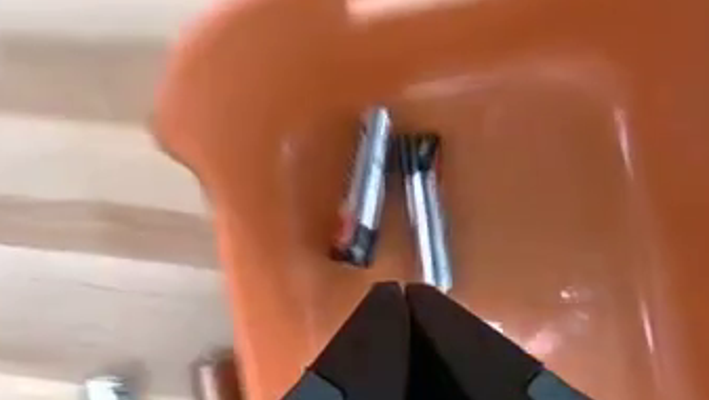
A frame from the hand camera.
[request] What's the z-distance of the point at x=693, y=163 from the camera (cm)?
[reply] The point at x=693, y=163 sits about 20.0 cm away.
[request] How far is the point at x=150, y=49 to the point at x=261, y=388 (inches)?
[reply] About 4.8 in, straight-line.
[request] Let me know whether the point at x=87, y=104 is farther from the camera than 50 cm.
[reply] No.
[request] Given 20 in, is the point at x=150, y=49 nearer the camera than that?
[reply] Yes.
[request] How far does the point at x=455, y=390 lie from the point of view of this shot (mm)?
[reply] I'd estimate 74 mm.
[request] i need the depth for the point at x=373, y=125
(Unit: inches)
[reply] Somewhere near 8.4 in.
